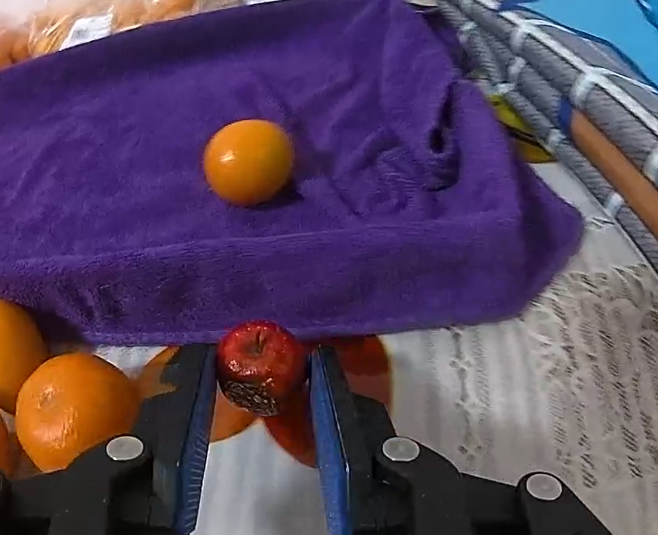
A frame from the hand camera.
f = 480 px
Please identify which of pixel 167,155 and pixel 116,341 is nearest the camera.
Pixel 116,341

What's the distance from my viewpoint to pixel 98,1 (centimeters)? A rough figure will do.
32 centimetres

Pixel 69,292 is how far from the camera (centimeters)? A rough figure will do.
14 centimetres

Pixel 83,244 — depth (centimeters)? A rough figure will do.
18 centimetres

